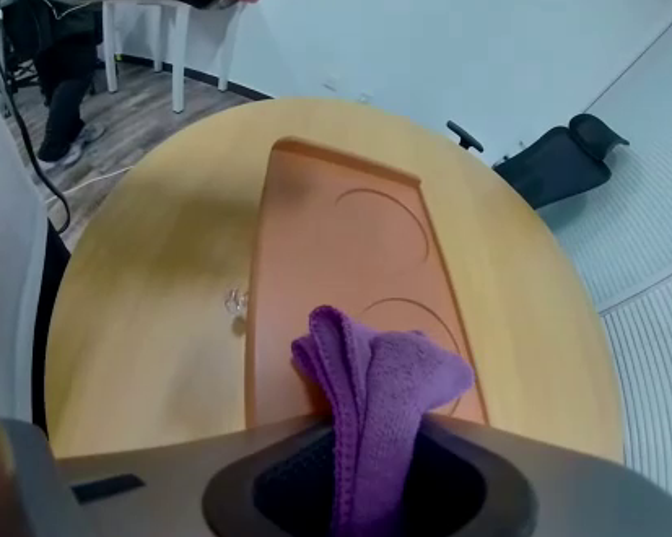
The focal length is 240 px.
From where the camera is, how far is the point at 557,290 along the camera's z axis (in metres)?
0.405

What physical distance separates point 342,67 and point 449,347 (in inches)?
78.14

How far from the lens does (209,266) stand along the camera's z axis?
0.205 meters

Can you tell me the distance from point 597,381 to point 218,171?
75.2 cm

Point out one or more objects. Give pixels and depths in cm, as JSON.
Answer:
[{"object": "purple cloth", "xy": [370, 402], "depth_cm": 7.6}, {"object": "flat brown box", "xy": [344, 262], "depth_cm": 16.1}]

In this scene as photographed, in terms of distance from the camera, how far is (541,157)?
0.913 metres

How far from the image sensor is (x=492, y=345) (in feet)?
0.844

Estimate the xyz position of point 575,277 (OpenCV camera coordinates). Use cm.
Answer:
(66.9, 1.0, 49.7)

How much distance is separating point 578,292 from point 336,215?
703 mm

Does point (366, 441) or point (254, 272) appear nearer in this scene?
point (366, 441)

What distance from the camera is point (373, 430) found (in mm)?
70

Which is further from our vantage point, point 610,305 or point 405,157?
point 610,305

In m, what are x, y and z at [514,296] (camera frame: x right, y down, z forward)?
(0.288, 0.042, 0.330)

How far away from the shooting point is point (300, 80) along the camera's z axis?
1.653 m

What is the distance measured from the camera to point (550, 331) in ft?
1.047

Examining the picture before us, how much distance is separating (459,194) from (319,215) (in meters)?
0.380

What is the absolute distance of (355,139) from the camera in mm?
406

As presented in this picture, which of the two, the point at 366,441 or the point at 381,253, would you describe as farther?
the point at 381,253
